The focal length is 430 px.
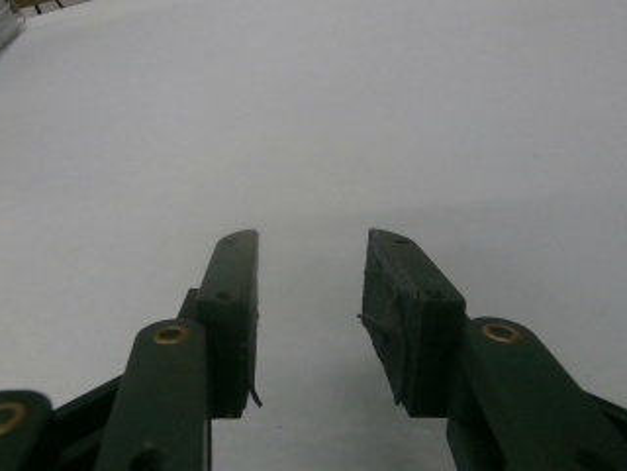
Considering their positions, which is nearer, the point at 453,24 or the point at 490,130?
the point at 490,130

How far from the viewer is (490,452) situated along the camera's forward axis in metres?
0.06

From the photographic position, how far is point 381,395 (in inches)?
4.82

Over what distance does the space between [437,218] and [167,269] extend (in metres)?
0.10

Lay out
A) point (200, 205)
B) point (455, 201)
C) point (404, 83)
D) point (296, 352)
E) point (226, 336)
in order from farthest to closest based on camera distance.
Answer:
1. point (404, 83)
2. point (200, 205)
3. point (455, 201)
4. point (296, 352)
5. point (226, 336)

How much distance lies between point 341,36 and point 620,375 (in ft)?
0.68

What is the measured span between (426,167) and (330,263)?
2.20 inches

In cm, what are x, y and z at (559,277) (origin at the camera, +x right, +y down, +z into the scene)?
(7.3, 1.3, 13.5)

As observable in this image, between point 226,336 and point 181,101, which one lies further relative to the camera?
point 181,101

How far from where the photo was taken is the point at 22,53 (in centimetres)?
33.6

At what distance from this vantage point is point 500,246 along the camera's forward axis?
14.4 cm

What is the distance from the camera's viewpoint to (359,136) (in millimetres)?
190

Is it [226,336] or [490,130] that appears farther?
[490,130]

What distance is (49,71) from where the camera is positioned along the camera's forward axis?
30.3 cm

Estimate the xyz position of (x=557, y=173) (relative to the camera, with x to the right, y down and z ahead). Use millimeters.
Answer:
(85, -22, 158)

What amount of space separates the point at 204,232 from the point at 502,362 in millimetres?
133

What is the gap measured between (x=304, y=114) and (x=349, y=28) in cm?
7.6

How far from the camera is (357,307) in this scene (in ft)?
0.46

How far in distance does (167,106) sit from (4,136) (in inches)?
4.68

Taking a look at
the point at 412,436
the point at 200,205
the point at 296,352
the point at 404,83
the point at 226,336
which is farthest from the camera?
the point at 404,83

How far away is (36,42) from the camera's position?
34.6 cm

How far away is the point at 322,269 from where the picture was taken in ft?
0.50

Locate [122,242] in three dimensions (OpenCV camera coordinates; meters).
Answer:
(-0.083, 0.003, 0.179)
